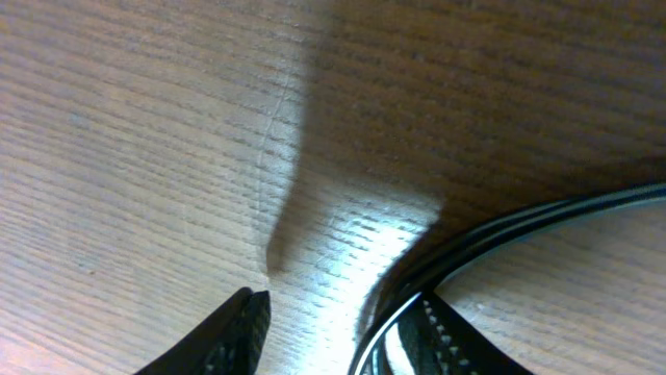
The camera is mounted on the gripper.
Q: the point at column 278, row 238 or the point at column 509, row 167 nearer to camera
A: the point at column 509, row 167
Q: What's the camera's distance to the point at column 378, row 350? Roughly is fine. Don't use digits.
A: one hundred three millimetres
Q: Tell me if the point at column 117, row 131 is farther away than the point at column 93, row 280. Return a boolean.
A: false
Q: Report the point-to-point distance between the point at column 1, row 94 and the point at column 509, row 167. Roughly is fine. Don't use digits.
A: one hundred thirty-nine millimetres
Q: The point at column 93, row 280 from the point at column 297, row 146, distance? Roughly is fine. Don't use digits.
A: one hundred three millimetres
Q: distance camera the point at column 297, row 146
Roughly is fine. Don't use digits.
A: eighty-three millimetres
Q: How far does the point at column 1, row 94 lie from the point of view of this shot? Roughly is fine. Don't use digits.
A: ninety-eight millimetres
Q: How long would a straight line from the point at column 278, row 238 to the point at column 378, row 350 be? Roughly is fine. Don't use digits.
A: forty-seven millimetres
